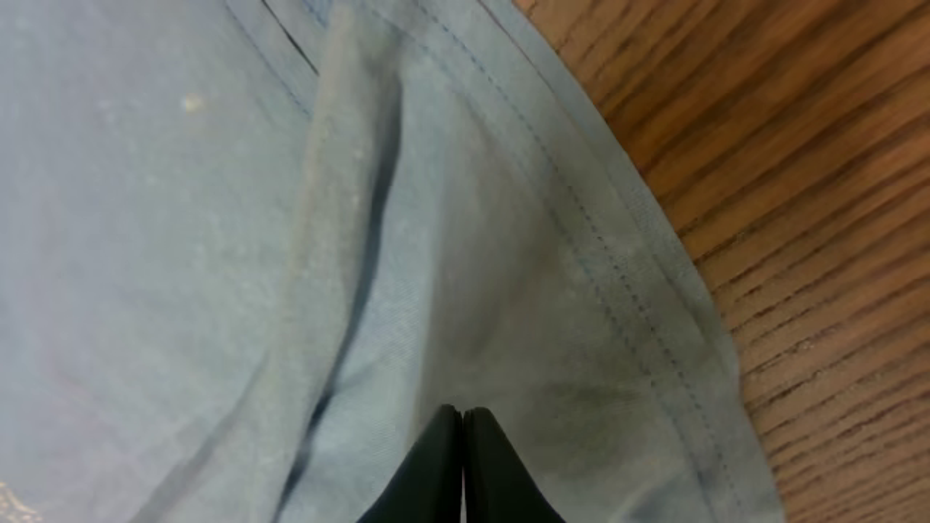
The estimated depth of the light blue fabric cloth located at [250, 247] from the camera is 14.3 centimeters.
